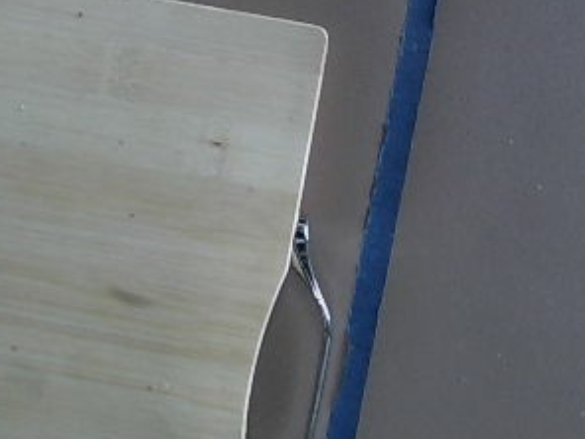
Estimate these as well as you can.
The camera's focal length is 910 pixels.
The point at column 289, row 80 is less than 700mm from camera, true? Yes or no?
Yes.
For this image, determine the depth of the point at column 167, row 285. [mm] A rough figure will do.
313mm.
Give me the direct distance from the point at column 477, row 6 to the point at column 135, row 220. [mm] A rough figure will do.
138mm.
Estimate, in the real 3D scene, the distance from the point at column 386, row 406 to the point at column 4, row 76. [mm] A rough figure will do.
175mm.
Estimate the distance from the camera to the point at column 386, row 406. [mm] A rough figure will do.
331mm.
How much distance separates the camera from the point at column 4, row 76? [mm] A rough figure will do.
302mm.
